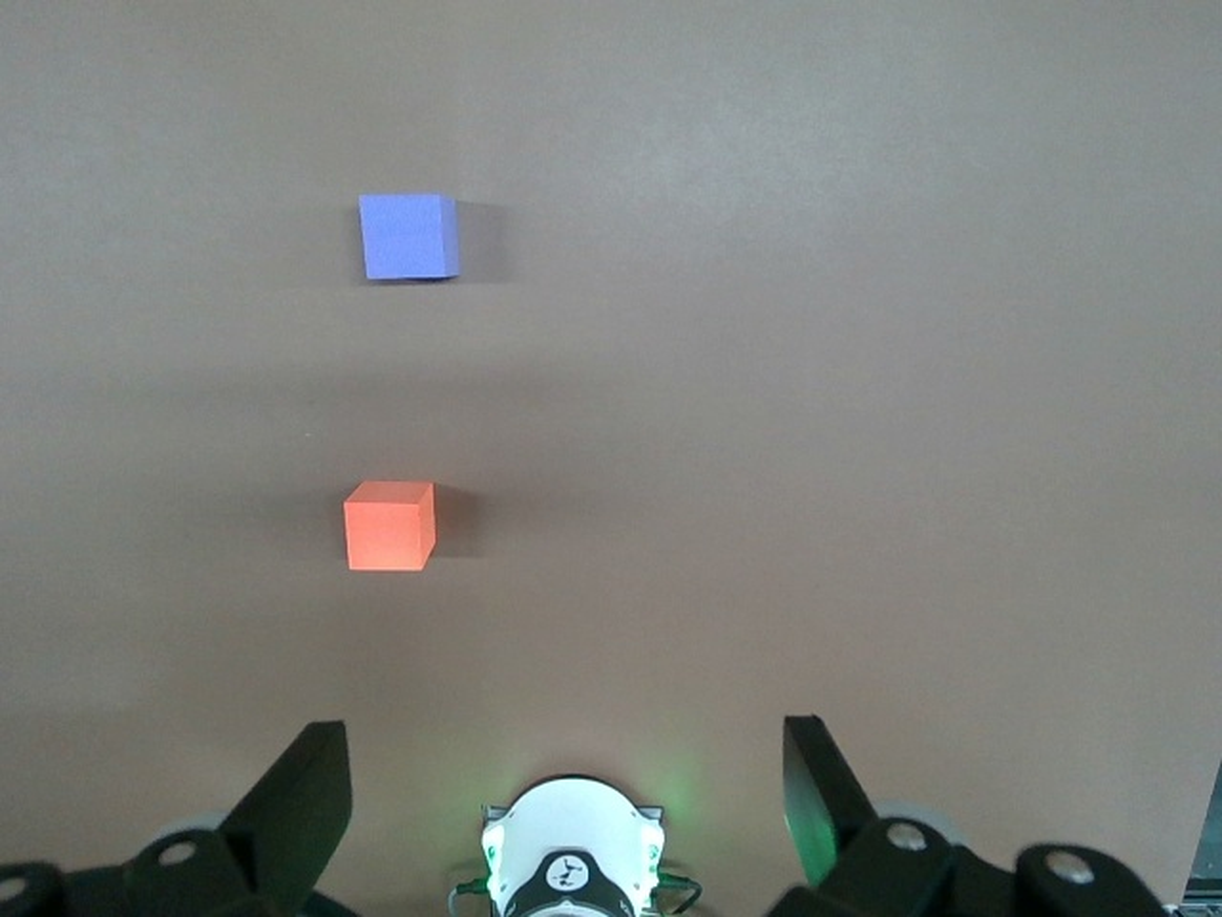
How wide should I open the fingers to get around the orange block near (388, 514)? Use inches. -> 2.8 inches
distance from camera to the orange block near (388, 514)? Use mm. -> 613 millimeters
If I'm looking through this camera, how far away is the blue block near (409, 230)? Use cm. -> 54.9 centimeters
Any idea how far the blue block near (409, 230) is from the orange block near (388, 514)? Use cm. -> 22.9 centimeters
